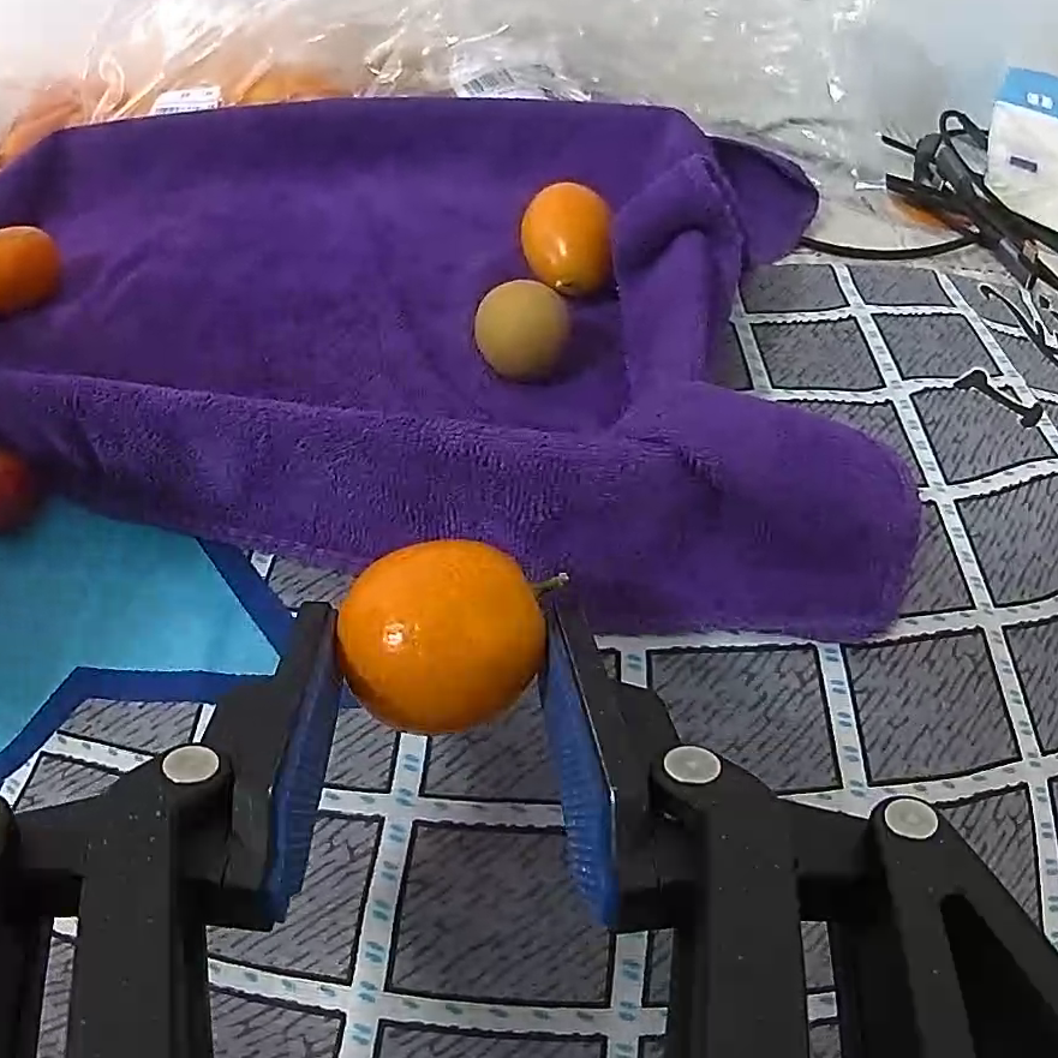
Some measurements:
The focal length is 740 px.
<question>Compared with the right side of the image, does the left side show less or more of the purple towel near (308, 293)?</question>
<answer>more</answer>
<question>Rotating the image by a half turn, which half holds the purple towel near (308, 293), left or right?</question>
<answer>right</answer>
